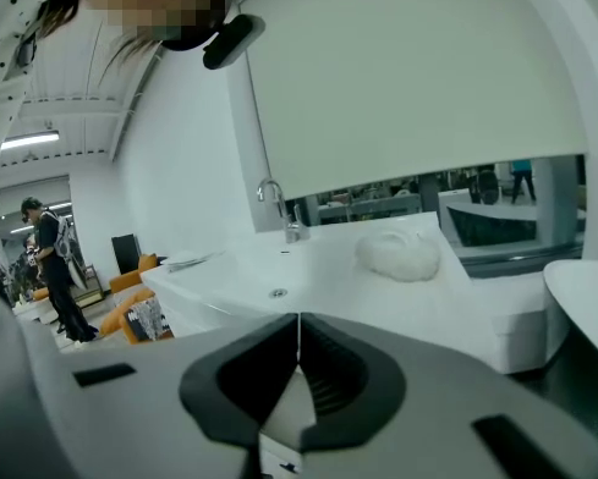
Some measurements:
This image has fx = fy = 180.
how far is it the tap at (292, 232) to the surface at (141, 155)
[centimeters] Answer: Around 224.3 centimetres, point to point.
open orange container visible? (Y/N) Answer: N
